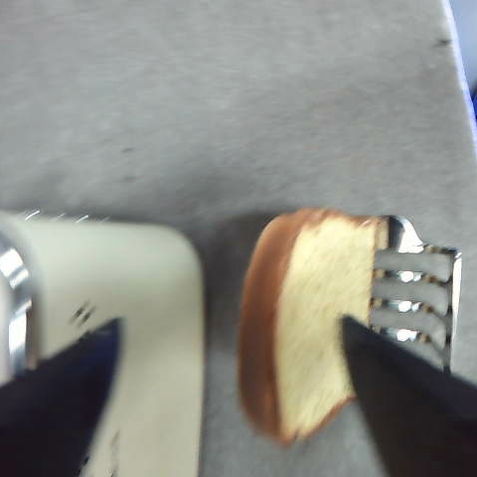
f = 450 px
**Question:** Still short of the bread near (312, 329) after the jaws advance 100 mm straight ahead?
(A) Yes
(B) No
**Answer:** B

**Question:** How far is the toaster near (125, 299) beyond where the jaws currently end, along the gripper axis?
(A) 104 mm
(B) 176 mm
(C) 62 mm
**Answer:** A

**Question:** Is the tool tip left of the toaster near (125, 299)?
(A) No
(B) Yes
**Answer:** A

**Question:** Check whether the end effector's approach axis comes within 30 mm of the bread near (312, 329).
(A) Yes
(B) No
**Answer:** B

**Question:** Would a move to the left bring the gripper in line with the rack near (416, 288)?
(A) Yes
(B) No
**Answer:** B

